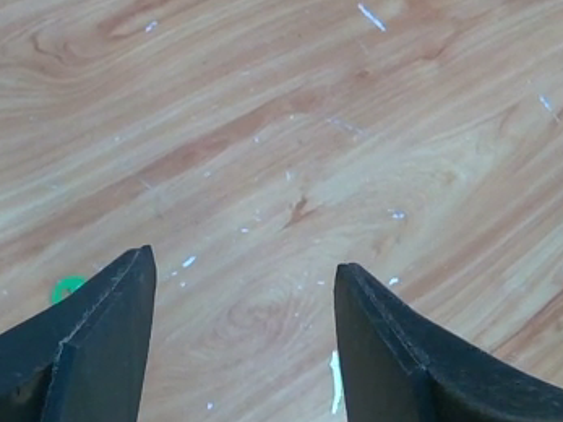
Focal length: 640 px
> how far away is the spot at pixel column 391, row 370 from the camera in this shot
In cm, please. Leave out the unit.
9.1
> Figure out the depth difference between the spot at pixel column 424, row 36 and the closer spot at pixel column 33, row 33
In cm, please. Leave out the unit.
8.9
> Depth-wise, the spot at pixel column 41, row 38 or the spot at pixel column 44, row 349: which comes first?
spot at pixel column 44, row 349
> I need the actual distance from the spot at pixel column 44, row 349 to the spot at pixel column 72, row 328, not the on-screen one. In cm, please. Leave out the unit.
0.9
> Q: distance between the spot at pixel column 41, row 38 and the spot at pixel column 33, row 33? In cm, please. Leave out the unit.
0.6
